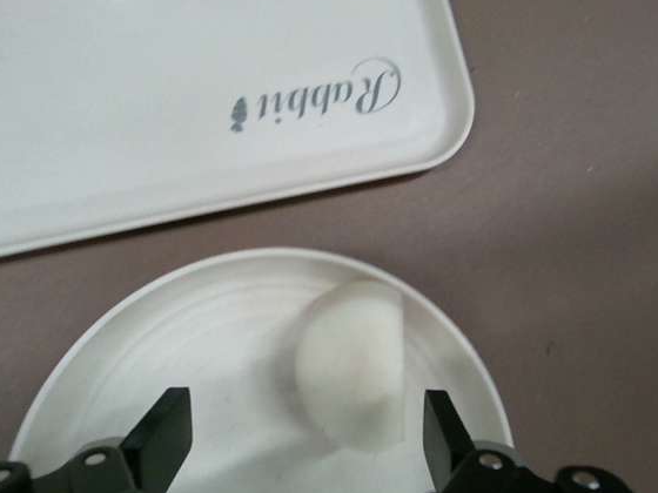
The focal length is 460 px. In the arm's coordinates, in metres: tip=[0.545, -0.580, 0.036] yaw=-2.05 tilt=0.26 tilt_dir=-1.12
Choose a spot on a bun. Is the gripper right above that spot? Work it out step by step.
Bun: at (355, 363)
Spot straight below the gripper: (301, 407)
Error right in the image: about 0.020 m
Error up in the image: about 0.018 m
Image right, in the arm's axes = (cos(yaw), sin(yaw)) = (cos(-2.05), sin(-2.05)) = (-0.461, -0.887)
Image up, in the arm's axes = (-sin(yaw), cos(yaw)) = (0.887, -0.461)
Move = error right * image right + error up * image up = 0.020 * (-0.461, -0.887) + 0.018 * (0.887, -0.461) = (0.007, -0.026) m
Target = tip + move = (0.545, -0.580) + (0.007, -0.026) = (0.552, -0.606) m
Distance to move = sqrt(0.007^2 + (-0.026)^2) = 0.027 m
Lined up (within 0.02 m)? 0.027 >= 0.02, so no
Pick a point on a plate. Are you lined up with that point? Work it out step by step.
Plate: at (192, 351)
Spot straight below the gripper: (301, 407)
Error right in the image: about -0.046 m
Error up in the image: about 0.023 m
Image right, in the arm's axes = (cos(yaw), sin(yaw)) = (cos(-2.05), sin(-2.05)) = (-0.461, -0.887)
Image up, in the arm's axes = (-sin(yaw), cos(yaw)) = (0.887, -0.461)
Move = error right * image right + error up * image up = -0.046 * (-0.461, -0.887) + 0.023 * (0.887, -0.461) = (0.042, 0.030) m
Target = tip + move = (0.545, -0.580) + (0.042, 0.030) = (0.587, -0.550) m
Distance to move = sqrt(0.042^2 + 0.030^2) = 0.052 m
Lined up (within 0.02 m)? 0.052 >= 0.02, so no
